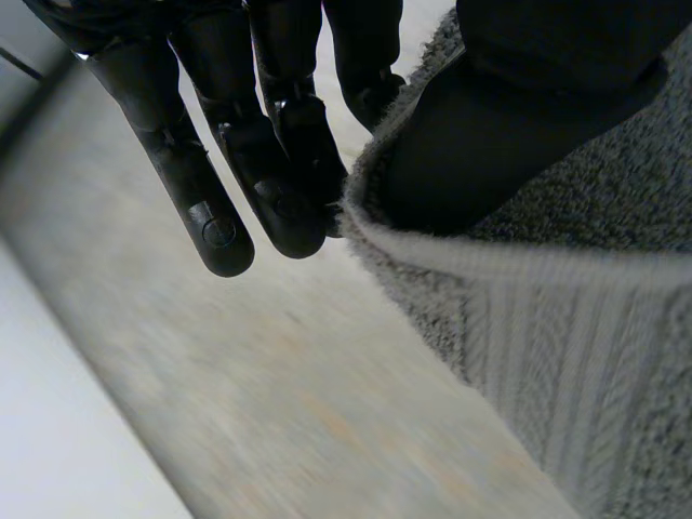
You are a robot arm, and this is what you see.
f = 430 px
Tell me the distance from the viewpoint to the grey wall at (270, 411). 0.580 m
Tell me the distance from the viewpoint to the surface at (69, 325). 0.790 m
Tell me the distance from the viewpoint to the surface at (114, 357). 0.720 m
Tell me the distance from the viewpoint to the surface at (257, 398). 0.594 m
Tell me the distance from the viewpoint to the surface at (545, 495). 0.433 m
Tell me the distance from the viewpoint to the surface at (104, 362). 0.725 m
